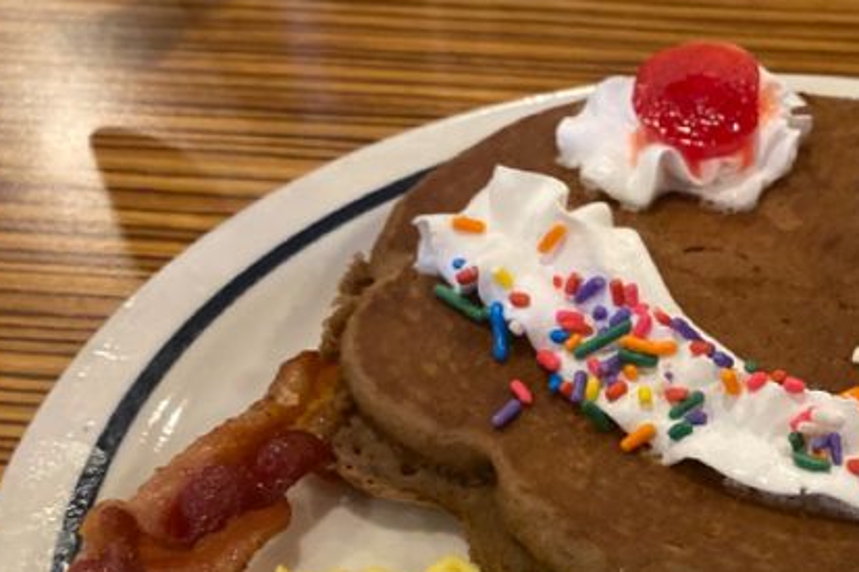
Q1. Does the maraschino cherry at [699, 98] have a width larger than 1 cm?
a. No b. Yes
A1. b

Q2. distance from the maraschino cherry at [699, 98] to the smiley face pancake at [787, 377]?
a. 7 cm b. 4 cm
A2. a

